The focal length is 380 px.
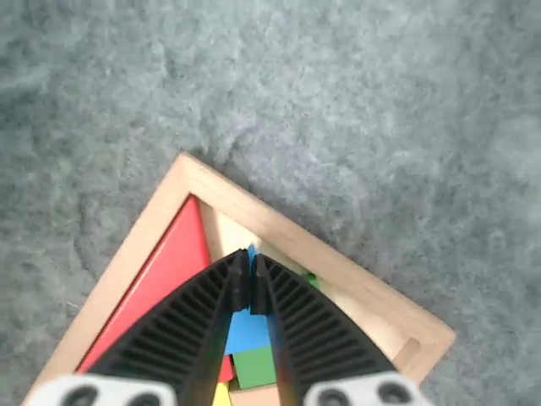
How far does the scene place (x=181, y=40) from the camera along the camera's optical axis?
0.422 feet

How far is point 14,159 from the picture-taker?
13.3cm

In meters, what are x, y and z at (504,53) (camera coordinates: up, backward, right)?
(0.053, -0.134, 0.079)

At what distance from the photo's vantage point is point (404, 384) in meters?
0.075

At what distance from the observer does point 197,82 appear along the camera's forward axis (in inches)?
5.17

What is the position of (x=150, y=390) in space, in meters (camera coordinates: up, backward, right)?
(-0.035, -0.072, -0.024)

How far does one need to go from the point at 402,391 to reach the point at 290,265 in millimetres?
73

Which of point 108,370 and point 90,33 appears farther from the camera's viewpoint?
point 90,33

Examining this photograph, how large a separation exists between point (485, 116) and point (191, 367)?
12.7 cm

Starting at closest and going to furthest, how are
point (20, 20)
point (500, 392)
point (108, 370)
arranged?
point (108, 370) → point (20, 20) → point (500, 392)

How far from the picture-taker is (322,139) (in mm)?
137

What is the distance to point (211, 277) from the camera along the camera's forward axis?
11.2 cm

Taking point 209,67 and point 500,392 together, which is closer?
point 209,67

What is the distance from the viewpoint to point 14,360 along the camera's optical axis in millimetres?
146

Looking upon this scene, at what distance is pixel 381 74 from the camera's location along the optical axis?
13.4 cm

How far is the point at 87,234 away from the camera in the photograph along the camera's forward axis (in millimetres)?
140

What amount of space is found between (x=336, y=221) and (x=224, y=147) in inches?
1.94

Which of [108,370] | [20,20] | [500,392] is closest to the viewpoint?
[108,370]

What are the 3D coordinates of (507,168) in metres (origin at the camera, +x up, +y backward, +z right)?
(0.013, -0.141, 0.084)

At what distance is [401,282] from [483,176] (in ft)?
0.162

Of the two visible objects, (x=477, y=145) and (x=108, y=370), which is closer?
(x=108, y=370)

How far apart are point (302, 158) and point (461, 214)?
6.4 cm

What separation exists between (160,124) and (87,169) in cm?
3.0
